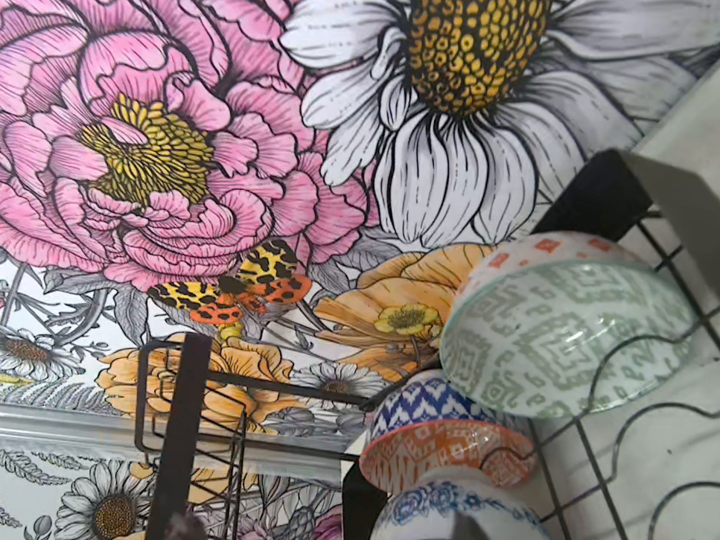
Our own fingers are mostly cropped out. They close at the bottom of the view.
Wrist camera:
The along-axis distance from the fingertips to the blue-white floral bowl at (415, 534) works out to 12 cm.
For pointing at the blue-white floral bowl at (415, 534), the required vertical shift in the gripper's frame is down.
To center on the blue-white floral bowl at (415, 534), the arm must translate right.
